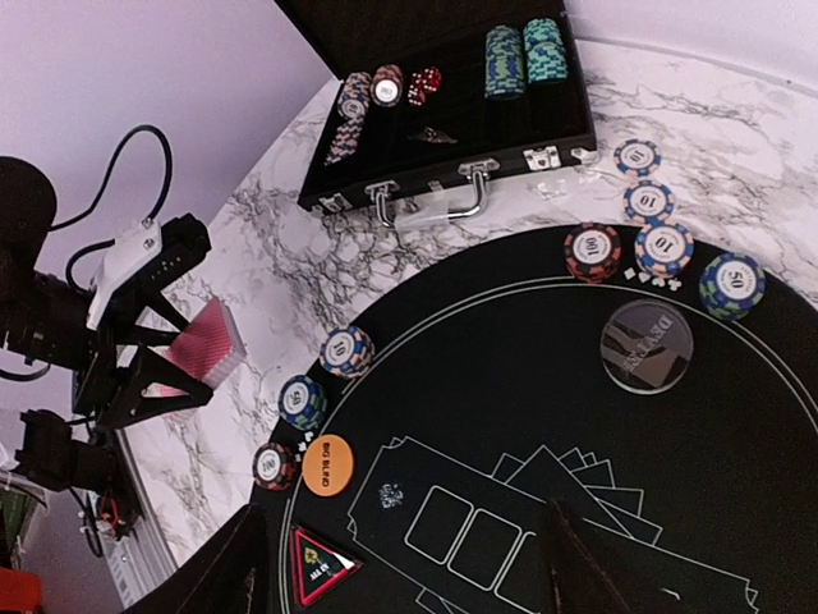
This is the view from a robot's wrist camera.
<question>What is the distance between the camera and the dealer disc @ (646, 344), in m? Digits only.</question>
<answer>0.242</answer>
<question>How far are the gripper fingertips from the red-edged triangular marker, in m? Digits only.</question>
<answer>0.243</answer>
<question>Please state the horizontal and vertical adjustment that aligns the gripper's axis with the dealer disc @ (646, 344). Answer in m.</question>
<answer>right: 0.153; down: 0.041</answer>
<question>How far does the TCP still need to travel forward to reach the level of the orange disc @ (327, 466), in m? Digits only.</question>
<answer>0.172</answer>
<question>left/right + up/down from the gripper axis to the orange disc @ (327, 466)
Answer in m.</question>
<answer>left: 0.054; down: 0.165</answer>
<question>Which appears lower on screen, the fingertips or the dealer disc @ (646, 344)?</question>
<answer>the fingertips</answer>
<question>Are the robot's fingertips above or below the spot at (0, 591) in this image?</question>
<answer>above</answer>
